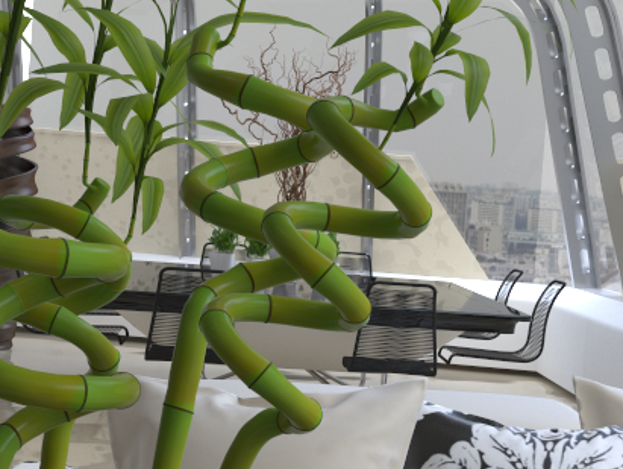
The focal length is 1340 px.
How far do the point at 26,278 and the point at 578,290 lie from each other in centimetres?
1015

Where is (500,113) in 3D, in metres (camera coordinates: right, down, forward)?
(1.55, -0.99, 10.91)

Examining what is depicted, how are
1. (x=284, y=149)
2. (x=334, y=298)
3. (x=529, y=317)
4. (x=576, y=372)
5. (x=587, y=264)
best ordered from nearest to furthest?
1. (x=334, y=298)
2. (x=284, y=149)
3. (x=529, y=317)
4. (x=576, y=372)
5. (x=587, y=264)

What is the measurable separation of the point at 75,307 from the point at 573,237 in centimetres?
1011

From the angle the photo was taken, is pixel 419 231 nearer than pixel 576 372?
Yes

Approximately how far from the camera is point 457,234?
1122 centimetres

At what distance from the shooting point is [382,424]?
2364mm

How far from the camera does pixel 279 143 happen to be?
960 mm

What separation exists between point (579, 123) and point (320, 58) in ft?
7.20

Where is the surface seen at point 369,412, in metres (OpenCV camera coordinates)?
(0.10, 0.31, 2.38)

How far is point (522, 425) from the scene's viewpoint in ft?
9.19

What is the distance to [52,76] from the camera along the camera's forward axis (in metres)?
11.7

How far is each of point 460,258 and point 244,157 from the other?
34.1 feet

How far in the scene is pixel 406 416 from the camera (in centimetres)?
240

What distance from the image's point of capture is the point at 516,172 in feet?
36.2

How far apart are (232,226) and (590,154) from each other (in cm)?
986

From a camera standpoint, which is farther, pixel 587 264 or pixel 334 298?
pixel 587 264

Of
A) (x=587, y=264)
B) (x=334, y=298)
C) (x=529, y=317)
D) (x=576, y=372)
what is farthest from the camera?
(x=587, y=264)

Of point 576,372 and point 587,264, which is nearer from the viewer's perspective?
point 576,372

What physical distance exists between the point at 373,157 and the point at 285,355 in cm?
690

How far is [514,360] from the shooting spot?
25.3ft

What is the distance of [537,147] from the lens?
1092cm

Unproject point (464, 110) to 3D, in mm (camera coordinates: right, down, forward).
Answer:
(1255, -1020, 10967)
